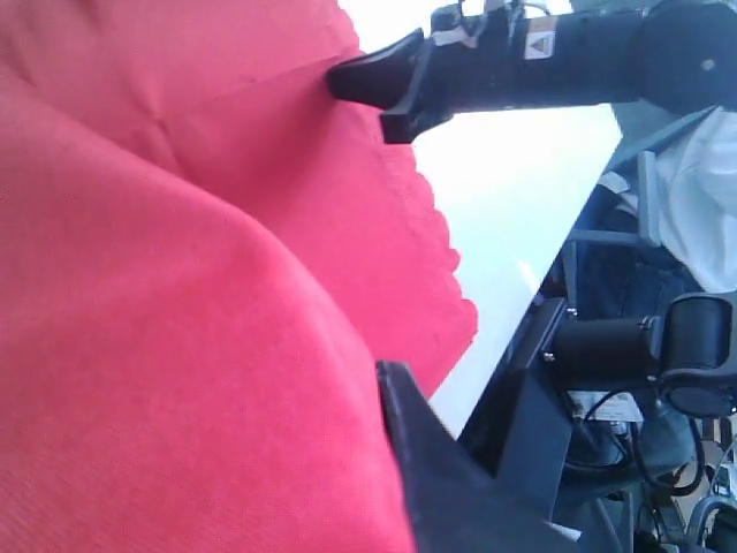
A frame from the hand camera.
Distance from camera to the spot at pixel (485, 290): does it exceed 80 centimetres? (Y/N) N
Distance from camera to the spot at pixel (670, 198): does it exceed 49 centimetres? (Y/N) Y
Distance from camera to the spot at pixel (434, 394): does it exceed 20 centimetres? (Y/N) Y
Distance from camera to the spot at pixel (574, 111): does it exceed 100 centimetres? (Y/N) N
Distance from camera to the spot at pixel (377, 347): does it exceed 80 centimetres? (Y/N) N
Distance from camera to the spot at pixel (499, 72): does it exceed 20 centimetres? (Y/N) Y
